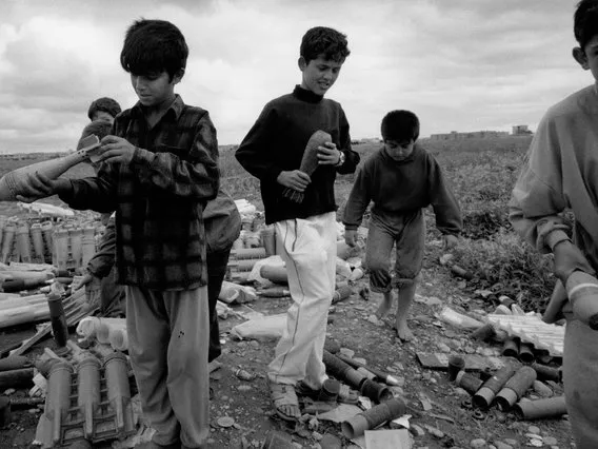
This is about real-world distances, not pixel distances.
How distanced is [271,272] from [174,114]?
12.4ft

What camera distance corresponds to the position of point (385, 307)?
4867mm

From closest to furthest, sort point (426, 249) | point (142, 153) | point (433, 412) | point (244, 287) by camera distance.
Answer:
point (142, 153), point (433, 412), point (244, 287), point (426, 249)

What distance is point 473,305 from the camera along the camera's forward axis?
235 inches

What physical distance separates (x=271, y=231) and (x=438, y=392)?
13.0ft

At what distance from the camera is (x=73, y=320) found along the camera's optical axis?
15.1 ft

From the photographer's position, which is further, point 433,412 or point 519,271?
point 519,271

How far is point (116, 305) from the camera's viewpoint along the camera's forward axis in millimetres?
4205

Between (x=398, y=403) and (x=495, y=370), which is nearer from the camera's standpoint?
(x=398, y=403)

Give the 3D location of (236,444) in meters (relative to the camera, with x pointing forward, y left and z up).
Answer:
(2.88, 0.36, -1.25)

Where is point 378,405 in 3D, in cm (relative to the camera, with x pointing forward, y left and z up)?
(324, -51, -116)

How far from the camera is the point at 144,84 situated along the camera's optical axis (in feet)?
7.30

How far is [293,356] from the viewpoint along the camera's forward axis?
3.07 meters

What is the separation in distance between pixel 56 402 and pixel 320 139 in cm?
216

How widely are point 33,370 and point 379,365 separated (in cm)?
257

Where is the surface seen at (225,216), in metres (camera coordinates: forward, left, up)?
(3.13, 0.45, 0.05)

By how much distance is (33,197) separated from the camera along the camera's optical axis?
2047mm

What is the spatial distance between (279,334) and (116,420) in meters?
1.74

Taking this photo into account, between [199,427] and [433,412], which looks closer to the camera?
[199,427]

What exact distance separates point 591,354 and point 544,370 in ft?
8.55

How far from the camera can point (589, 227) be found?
5.85 feet

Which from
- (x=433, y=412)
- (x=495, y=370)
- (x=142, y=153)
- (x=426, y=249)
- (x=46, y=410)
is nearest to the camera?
(x=142, y=153)

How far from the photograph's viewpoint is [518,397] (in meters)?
3.62
